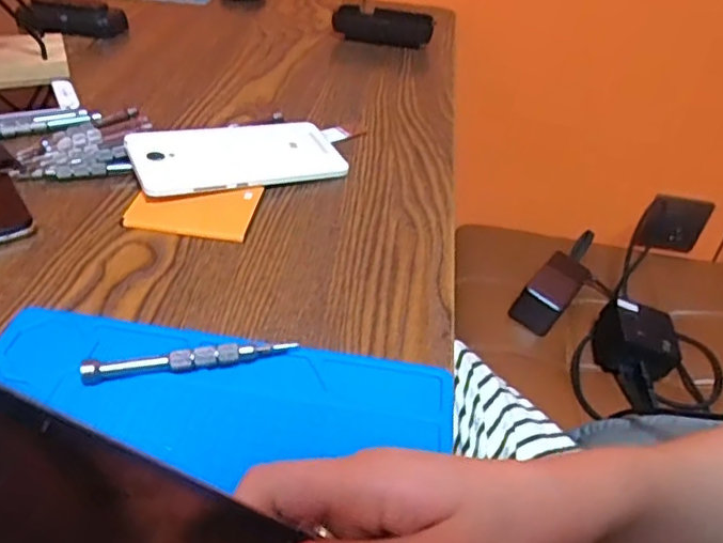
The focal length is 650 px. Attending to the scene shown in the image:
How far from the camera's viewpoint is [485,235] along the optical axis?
1.002m

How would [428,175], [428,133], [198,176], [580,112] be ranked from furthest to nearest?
1. [580,112]
2. [428,133]
3. [428,175]
4. [198,176]

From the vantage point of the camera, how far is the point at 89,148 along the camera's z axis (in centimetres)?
47.2

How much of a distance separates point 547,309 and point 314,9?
1.530 feet

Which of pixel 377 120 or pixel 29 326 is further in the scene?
pixel 377 120

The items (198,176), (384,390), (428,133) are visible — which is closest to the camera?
(384,390)

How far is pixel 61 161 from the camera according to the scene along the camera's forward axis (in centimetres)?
45.4

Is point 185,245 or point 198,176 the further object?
point 198,176

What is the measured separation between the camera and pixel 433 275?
40.0cm

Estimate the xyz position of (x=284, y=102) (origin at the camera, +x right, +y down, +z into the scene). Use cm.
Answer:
(-6.9, -15.2, 57.9)

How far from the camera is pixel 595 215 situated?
43.61 inches

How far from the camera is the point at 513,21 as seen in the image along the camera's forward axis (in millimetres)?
798

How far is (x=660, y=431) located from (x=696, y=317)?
36.6 cm

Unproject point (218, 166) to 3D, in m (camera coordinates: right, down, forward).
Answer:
(-0.101, -0.074, 0.454)

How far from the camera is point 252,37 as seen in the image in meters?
0.712

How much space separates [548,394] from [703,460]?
46.4cm

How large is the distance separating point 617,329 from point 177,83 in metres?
0.549

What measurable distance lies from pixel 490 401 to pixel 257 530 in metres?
0.372

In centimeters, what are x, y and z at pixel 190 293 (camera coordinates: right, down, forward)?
(-9.8, 1.3, 36.7)

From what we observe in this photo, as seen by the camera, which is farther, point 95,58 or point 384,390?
point 95,58

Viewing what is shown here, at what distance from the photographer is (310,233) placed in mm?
424

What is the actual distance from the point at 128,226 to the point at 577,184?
82.0 centimetres

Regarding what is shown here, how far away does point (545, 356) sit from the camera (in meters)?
0.804
